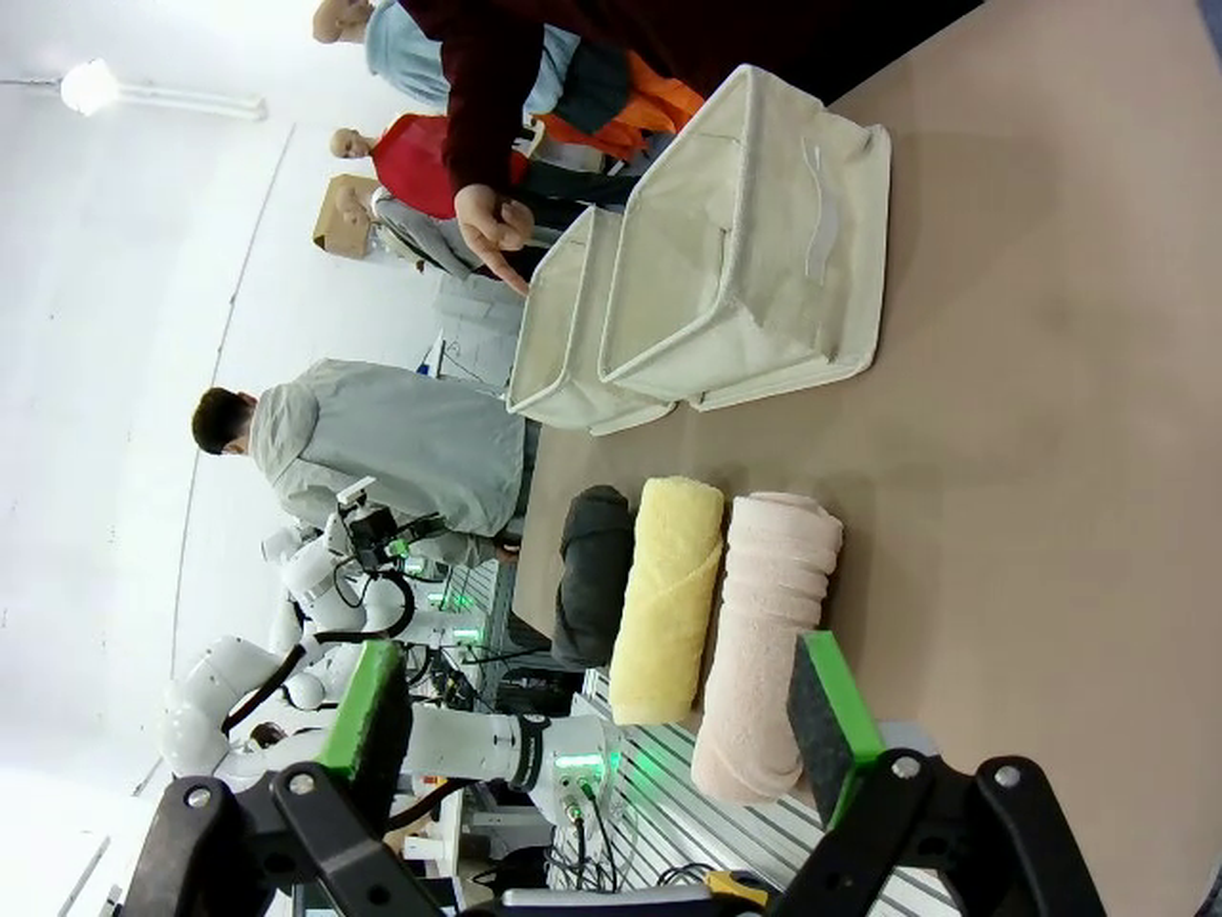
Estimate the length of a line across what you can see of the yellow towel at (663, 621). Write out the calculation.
Actual size ≈ 21.8 cm
Edges: (646, 722), (689, 479)
Size in the image = √((689 - 646)² + (722 - 479)²) = 247 px
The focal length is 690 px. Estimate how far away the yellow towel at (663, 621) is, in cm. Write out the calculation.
Depth = focal length · actual size / size in the image = 690 · 21.8 / 247 = 60.9 cm
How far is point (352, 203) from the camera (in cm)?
464.9
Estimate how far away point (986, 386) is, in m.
0.375
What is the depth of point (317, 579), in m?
1.112
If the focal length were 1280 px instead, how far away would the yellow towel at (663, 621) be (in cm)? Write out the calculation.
Depth = focal length · actual size / size in the image = 1280 · 21.8 / 247 = 113.0 cm
